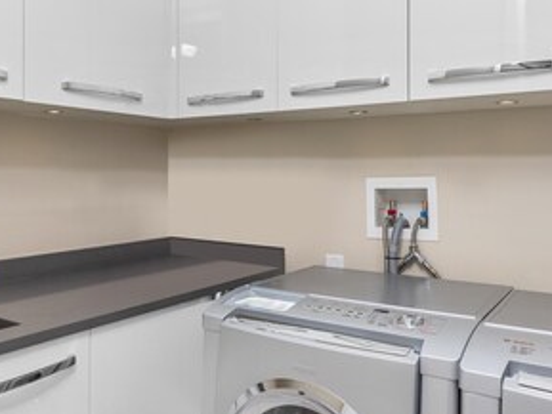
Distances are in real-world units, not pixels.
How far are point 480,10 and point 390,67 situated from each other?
25 centimetres

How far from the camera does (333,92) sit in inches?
60.4

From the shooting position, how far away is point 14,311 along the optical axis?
1.35 meters

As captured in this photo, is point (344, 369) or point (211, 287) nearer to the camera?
point (344, 369)

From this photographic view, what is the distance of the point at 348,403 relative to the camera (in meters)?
1.17

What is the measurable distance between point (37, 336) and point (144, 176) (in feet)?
3.68

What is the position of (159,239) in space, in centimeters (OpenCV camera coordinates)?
(-49, 13, 227)

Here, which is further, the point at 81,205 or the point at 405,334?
the point at 81,205

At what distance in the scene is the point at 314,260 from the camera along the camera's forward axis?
1.97 metres

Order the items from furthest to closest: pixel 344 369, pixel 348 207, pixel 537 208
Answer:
pixel 348 207 > pixel 537 208 > pixel 344 369

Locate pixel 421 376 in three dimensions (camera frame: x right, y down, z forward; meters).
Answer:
(0.29, 0.33, 1.11)

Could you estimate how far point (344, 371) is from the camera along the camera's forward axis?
3.88 feet

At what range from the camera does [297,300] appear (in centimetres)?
143

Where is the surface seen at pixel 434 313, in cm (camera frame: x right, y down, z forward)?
(36, 24, 129)

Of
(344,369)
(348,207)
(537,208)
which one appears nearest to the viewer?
(344,369)

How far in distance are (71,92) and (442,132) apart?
1133 millimetres

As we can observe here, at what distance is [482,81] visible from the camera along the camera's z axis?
4.36ft

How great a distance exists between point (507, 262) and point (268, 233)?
831 mm

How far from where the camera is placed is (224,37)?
5.64ft

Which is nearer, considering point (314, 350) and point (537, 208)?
point (314, 350)

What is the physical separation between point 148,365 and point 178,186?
3.23 feet

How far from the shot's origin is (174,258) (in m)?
2.24

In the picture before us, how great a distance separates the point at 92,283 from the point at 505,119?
4.45 feet
